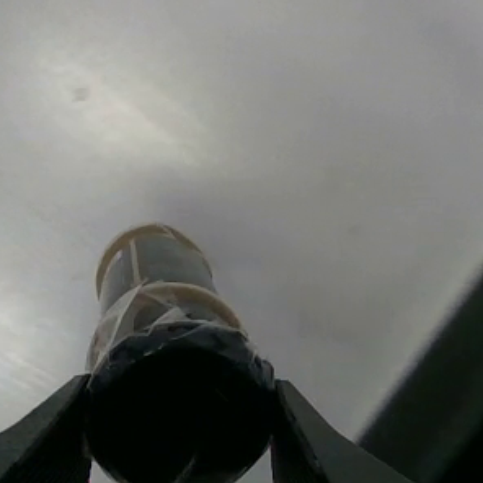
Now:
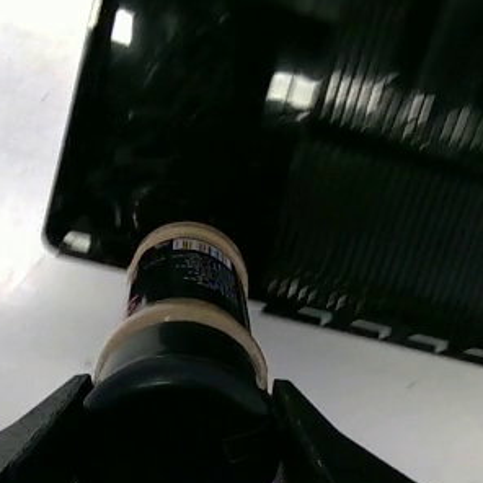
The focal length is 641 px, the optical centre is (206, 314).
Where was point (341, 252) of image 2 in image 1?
out of view
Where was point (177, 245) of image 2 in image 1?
moved
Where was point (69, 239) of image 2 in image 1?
out of view
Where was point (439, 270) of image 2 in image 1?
out of view
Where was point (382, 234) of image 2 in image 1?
out of view
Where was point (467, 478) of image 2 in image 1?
out of view
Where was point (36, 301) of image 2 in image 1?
out of view
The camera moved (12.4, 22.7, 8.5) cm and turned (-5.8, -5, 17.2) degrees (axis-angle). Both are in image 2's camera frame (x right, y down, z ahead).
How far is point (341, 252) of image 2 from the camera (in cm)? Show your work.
Same point in image 1: out of view, so can't triangulate
Estimated depth ≈ 30.0 cm
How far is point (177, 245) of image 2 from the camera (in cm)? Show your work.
Same point in image 1: it moved, so can't triangulate
Estimated depth ≈ 19.2 cm
